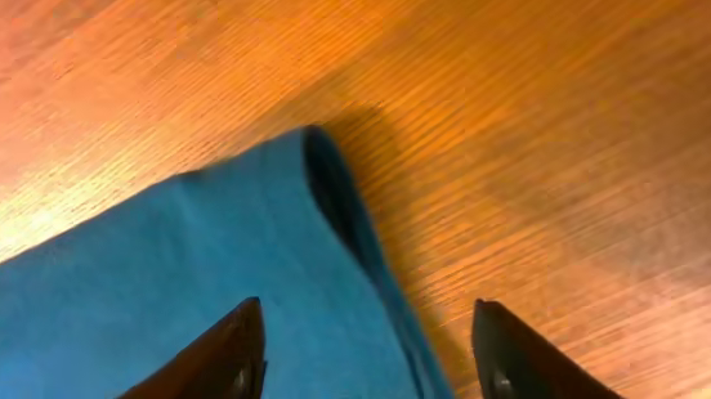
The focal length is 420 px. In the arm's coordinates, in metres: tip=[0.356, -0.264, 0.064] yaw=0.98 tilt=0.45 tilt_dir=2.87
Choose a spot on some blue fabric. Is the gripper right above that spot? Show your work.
Blue fabric: pixel (249, 227)
Spot straight below the gripper: (407, 252)
Offset right in the image: about -0.060 m
Offset up in the image: about 0.011 m
Image right, in the arm's axes = (cos(yaw), sin(yaw)) = (cos(0.98), sin(0.98)) = (0.557, 0.830)
Image up, in the arm's axes = (-sin(yaw), cos(yaw)) = (-0.830, 0.557)
Move = offset right * image right + offset up * image up = -0.060 * (0.557, 0.830) + 0.011 * (-0.830, 0.557) = (-0.043, -0.044) m
Target = tip + move = (0.356, -0.264) + (-0.043, -0.044) = (0.313, -0.308) m
Distance to move = sqrt((-0.043)^2 + (-0.044)^2) = 0.062 m
Lined up (within 0.02 m)? 0.062 >= 0.02, so no
